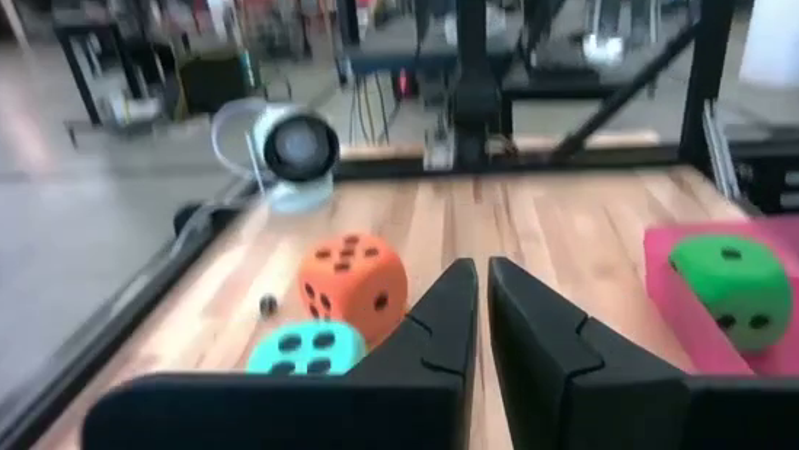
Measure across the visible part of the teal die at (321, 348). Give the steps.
Real size ≈ 7.9 cm
Edges: (255, 348), (364, 348)
Size in pixels = 364 - 255 = 109 px
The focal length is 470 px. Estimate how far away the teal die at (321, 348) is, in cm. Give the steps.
Depth = focal length × real size / size in pixels = 470 × 7.9 / 109 = 34.1 cm
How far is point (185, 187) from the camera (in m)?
2.922
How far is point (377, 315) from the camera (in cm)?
44.3
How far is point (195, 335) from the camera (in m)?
0.477
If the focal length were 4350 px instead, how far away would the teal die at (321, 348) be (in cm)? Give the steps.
Depth = focal length × real size / size in pixels = 4350 × 7.9 / 109 = 315.3 cm
